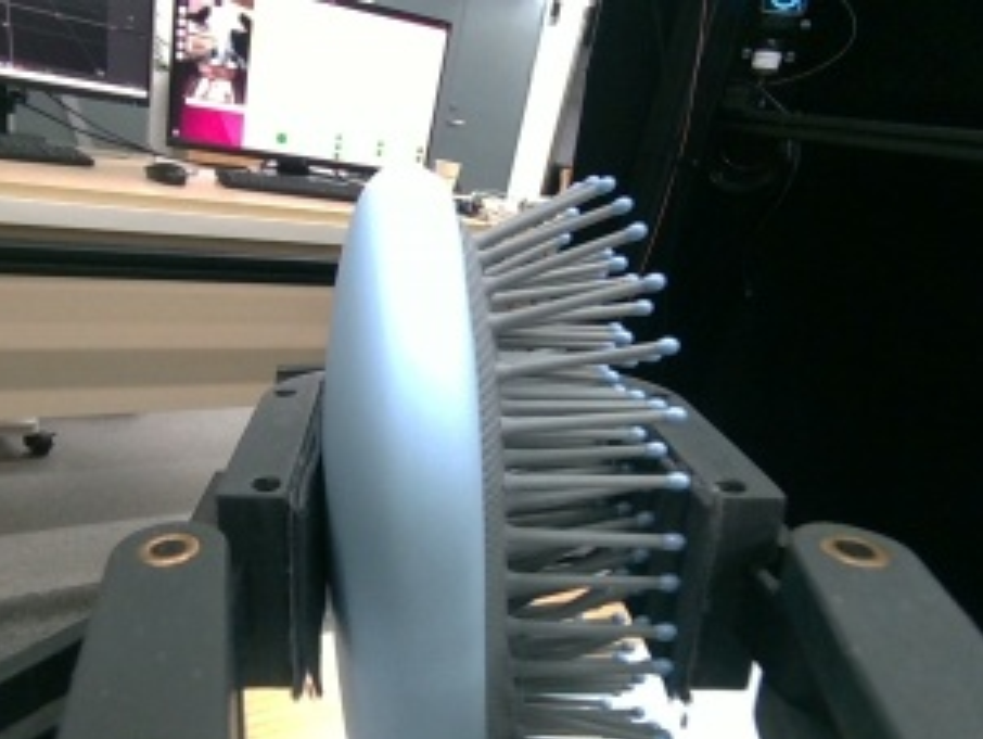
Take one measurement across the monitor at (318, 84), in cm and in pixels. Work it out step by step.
Physical size ≈ 60.2 cm
Edges: (171, 80), (438, 88)
Apparent size = √((438 − 171)² + (88 − 80)²) = 267 px
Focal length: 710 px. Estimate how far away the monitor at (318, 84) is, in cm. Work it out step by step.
Distance from the camera = focal length × physical size ÷ apparent size = 710 × 60.2 ÷ 267 = 160.1 cm
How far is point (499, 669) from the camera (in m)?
0.071
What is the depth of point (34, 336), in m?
1.206
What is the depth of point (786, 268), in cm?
128.9
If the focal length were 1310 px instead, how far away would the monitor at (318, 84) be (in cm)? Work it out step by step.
Distance from the camera = focal length × physical size ÷ apparent size = 1310 × 60.2 ÷ 267 = 295.4 cm
